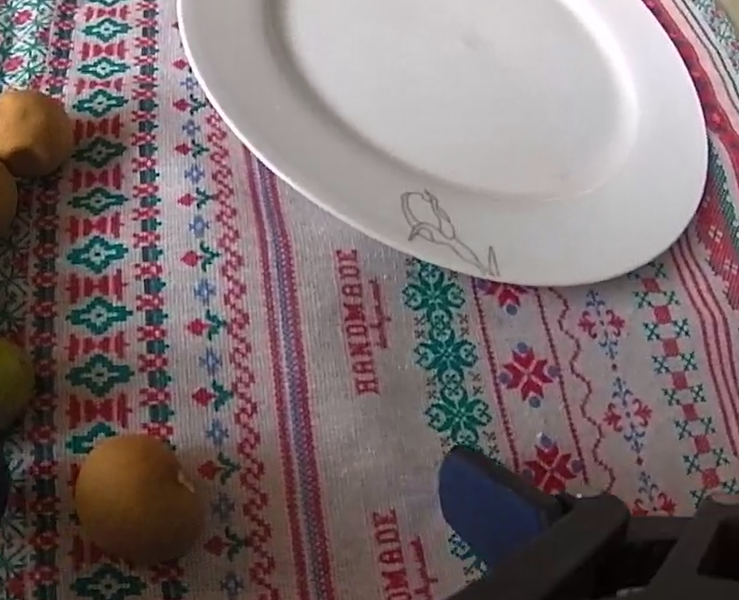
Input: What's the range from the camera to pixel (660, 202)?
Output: It's roughly 220 millimeters from the lens.
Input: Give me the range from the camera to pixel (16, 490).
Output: 146 millimeters.
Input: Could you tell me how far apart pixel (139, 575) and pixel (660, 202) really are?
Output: Somewhere around 200 millimeters.
